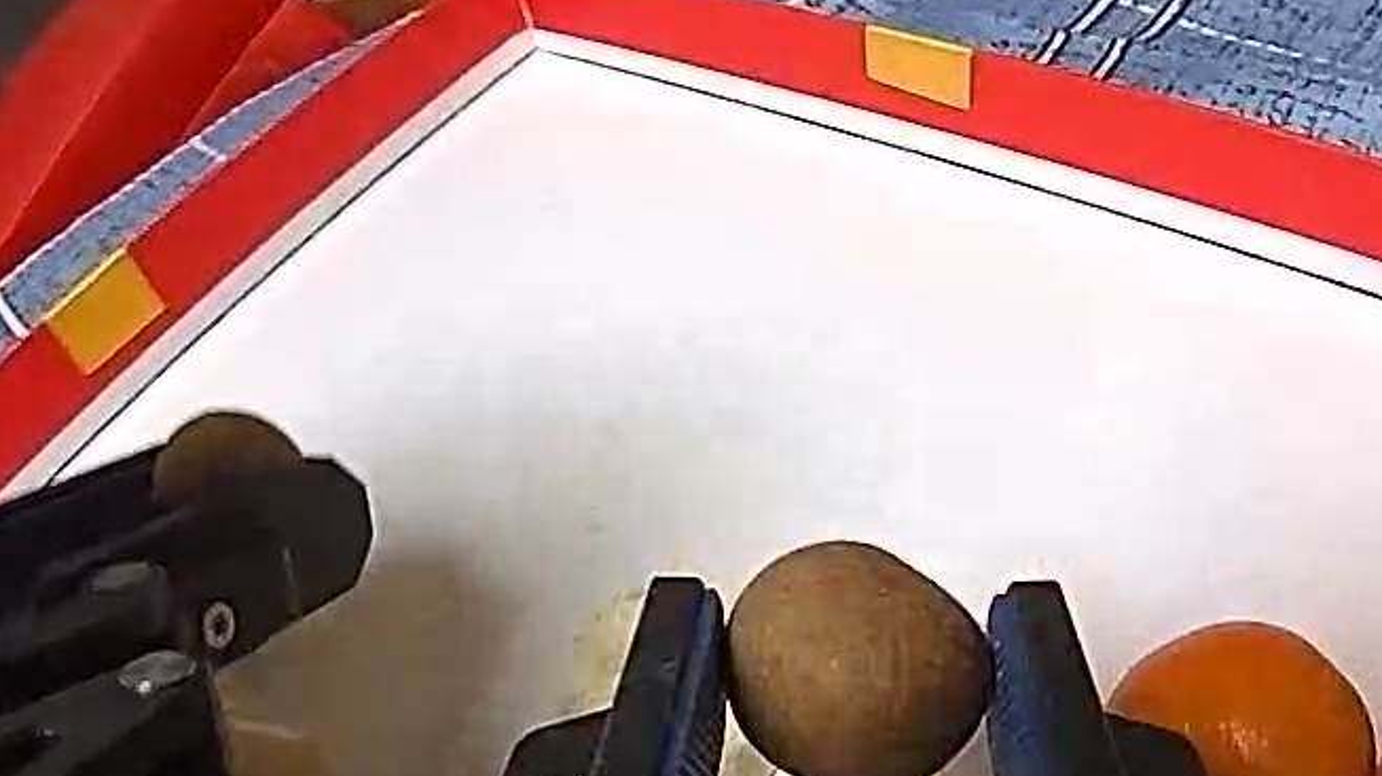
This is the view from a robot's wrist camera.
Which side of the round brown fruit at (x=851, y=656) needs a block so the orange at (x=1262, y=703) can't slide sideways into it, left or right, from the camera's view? right
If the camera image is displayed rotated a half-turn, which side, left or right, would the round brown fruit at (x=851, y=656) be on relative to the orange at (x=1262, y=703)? right
